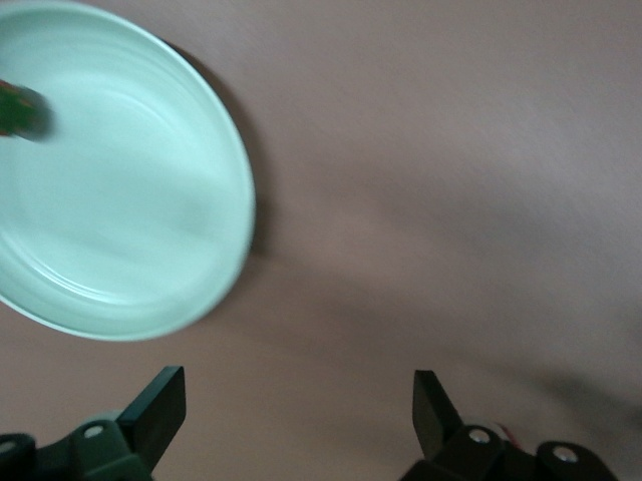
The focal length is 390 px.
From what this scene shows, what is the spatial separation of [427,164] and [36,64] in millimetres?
235

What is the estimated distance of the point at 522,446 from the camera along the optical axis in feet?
1.04

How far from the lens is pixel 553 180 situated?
0.806 ft

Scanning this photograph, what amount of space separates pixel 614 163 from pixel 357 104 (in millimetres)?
166

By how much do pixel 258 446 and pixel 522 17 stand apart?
355 mm

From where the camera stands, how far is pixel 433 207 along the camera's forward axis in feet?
0.83

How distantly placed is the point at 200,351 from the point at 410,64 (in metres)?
0.24

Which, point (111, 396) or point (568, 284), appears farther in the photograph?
point (111, 396)

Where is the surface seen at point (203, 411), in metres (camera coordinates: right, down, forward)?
(-0.097, 0.134, 0.310)

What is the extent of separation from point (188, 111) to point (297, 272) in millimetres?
122

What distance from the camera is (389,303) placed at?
276 millimetres

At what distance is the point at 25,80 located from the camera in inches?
8.74

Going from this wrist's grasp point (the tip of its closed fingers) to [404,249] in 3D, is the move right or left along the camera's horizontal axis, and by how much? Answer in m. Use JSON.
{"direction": "right", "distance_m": 0.065}

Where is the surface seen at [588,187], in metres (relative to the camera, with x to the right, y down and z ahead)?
(0.169, -0.037, 0.247)

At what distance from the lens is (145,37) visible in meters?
0.20

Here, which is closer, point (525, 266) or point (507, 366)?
point (525, 266)

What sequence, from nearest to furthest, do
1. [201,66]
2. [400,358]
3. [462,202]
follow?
1. [201,66]
2. [462,202]
3. [400,358]

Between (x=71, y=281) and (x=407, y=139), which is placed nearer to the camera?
(x=407, y=139)

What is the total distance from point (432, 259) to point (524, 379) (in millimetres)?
127

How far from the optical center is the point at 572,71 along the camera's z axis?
0.735 feet

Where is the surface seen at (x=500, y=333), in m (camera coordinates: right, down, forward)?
(0.129, 0.065, 0.283)

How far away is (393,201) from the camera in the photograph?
252mm

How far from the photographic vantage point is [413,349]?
0.945 feet

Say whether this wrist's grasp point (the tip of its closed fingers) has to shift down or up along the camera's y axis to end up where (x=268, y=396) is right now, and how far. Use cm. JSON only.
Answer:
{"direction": "down", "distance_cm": 5.7}

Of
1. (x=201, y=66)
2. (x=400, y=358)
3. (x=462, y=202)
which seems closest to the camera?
(x=201, y=66)

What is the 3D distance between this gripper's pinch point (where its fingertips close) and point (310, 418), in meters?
0.17

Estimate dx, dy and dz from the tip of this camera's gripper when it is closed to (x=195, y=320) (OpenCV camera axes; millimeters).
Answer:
(-74, -13, 90)
